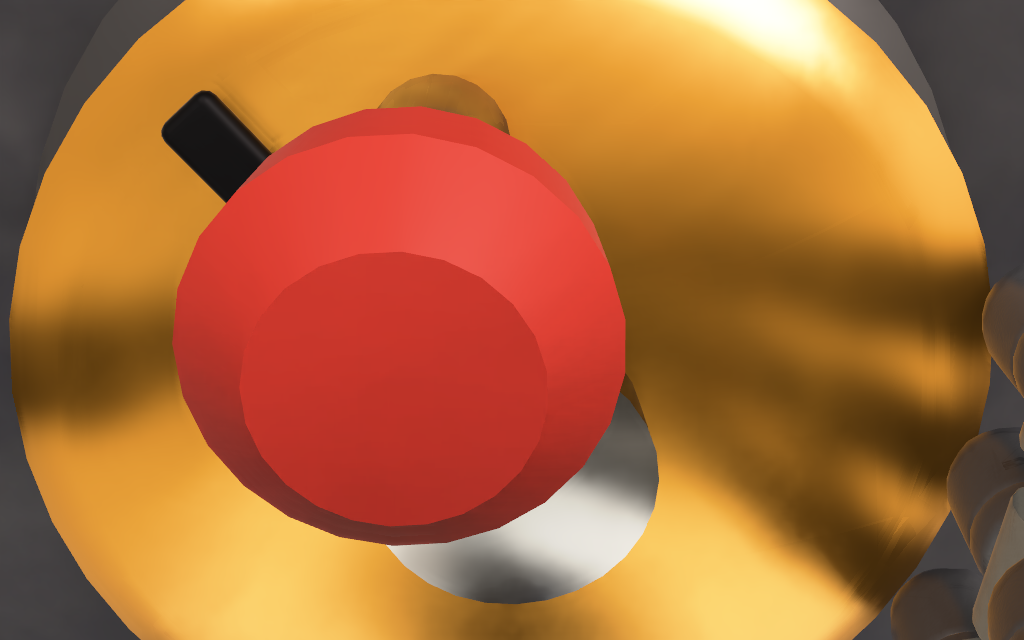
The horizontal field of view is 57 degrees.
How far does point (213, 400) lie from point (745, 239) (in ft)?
0.320

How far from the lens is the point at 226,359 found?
0.201 feet

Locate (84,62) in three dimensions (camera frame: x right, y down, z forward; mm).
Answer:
(-78, -47, 171)

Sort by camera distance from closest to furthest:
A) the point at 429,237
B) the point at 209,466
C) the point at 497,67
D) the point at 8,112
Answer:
the point at 429,237
the point at 497,67
the point at 209,466
the point at 8,112

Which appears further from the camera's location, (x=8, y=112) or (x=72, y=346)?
(x=8, y=112)

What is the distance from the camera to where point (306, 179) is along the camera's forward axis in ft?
0.197

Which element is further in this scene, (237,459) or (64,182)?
(64,182)

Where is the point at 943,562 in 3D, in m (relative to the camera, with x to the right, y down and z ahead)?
(0.106, 0.060, 0.231)

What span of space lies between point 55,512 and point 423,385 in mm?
129

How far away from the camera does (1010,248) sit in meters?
0.200

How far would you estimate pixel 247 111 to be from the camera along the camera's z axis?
0.133 metres

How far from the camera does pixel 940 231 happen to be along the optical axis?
0.146 meters

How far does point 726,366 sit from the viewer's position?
15.0 cm

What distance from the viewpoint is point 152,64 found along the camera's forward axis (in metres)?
0.134

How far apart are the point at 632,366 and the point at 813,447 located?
0.114 ft

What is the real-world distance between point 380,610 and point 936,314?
106 mm

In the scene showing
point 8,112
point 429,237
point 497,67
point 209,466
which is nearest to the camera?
point 429,237

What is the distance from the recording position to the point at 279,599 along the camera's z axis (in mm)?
165

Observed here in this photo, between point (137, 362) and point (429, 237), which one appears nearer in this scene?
point (429, 237)

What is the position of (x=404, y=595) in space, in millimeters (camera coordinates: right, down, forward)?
(-19, 49, 166)

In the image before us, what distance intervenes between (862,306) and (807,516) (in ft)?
0.128

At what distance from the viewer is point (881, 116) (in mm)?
139

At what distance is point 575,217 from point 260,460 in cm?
2.7
